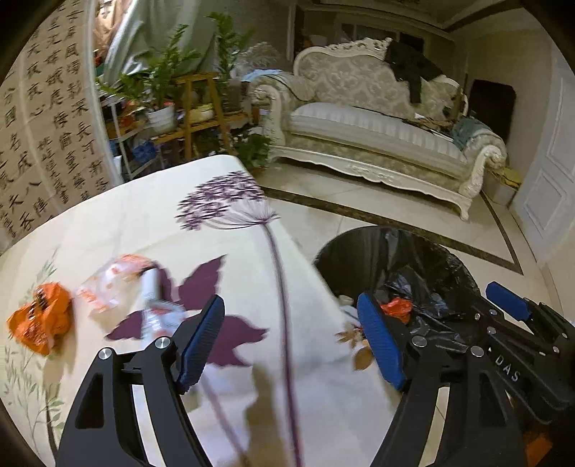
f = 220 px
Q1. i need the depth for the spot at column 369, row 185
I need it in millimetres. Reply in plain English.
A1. From the lens, the spot at column 369, row 185 is about 1490 millimetres away.

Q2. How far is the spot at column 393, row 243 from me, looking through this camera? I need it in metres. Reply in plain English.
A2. From where the picture was taken, the spot at column 393, row 243 is about 0.348 metres away.

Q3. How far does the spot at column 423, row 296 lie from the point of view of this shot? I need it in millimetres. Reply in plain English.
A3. The camera sees the spot at column 423, row 296 at a depth of 325 millimetres.

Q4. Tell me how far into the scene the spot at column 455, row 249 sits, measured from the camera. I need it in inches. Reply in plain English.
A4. The range from the camera to the spot at column 455, row 249 is 42.4 inches.

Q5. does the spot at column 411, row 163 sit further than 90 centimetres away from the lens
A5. yep

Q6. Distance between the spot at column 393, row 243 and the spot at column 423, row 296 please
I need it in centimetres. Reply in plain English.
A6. A string stretched from the spot at column 393, row 243 to the spot at column 423, row 296 would measure 11.2 centimetres.

